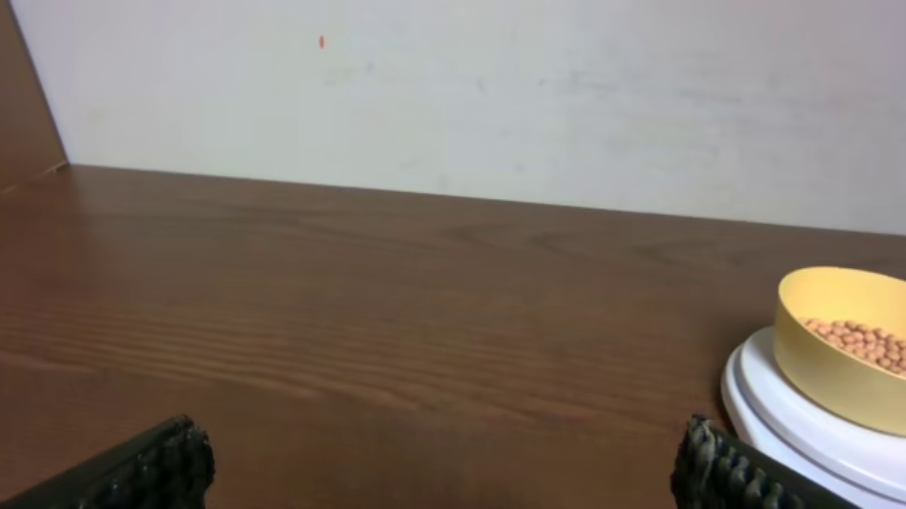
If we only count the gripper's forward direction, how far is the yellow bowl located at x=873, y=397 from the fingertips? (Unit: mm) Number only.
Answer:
131
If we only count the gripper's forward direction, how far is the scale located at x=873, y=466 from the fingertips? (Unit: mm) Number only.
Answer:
113
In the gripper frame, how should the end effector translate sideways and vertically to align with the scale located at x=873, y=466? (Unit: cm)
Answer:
right 21.6 and down 12.6
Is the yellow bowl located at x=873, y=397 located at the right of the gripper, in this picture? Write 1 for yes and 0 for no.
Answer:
1
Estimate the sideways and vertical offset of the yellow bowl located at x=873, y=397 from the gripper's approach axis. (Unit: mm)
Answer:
right 219 and down 97
